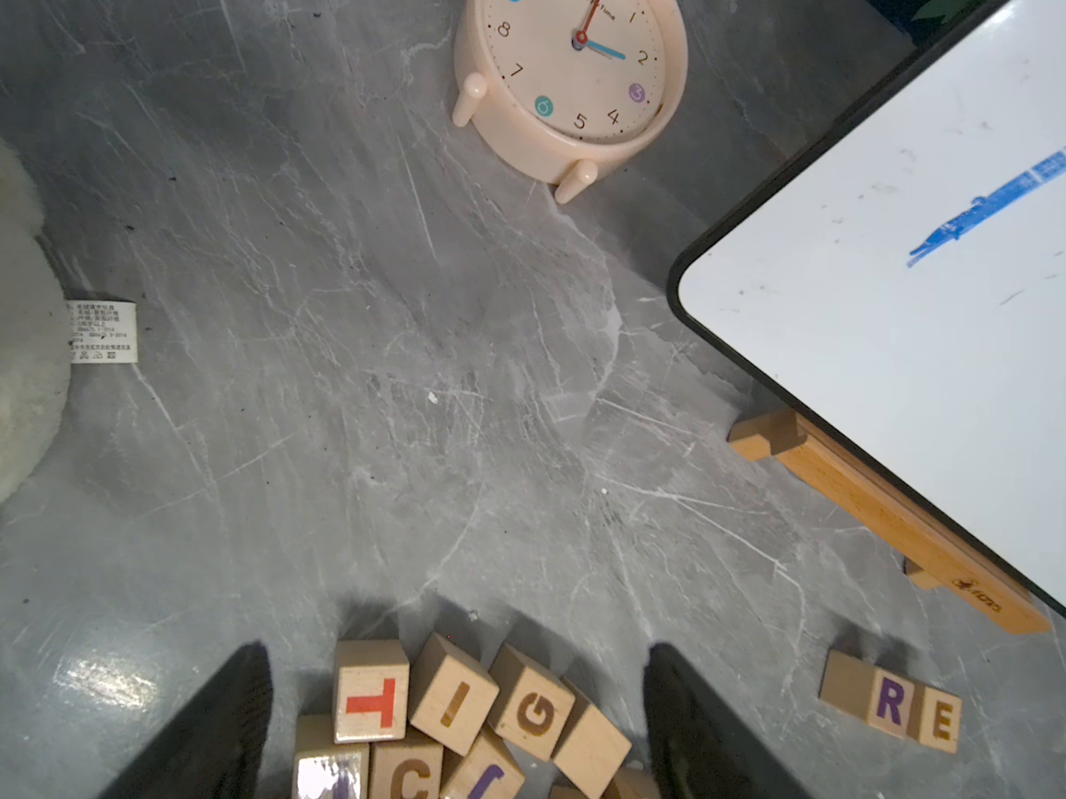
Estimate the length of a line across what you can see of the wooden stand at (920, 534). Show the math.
True size ≈ 19.0 cm
Opposite edges: (749, 420), (1048, 619)
Apparent size = √((1048 - 749)² + (619 - 420)²) = 359 px
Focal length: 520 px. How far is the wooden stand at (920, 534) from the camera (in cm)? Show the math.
Depth = focal length · true size / apparent size = 520 · 19.0 / 359 = 27.5 cm
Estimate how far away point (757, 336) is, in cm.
24.3
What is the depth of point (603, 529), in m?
0.285
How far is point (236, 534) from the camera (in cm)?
23.5
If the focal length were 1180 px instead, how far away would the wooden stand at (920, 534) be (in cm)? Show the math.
Depth = focal length · true size / apparent size = 1180 · 19.0 / 359 = 62.5 cm
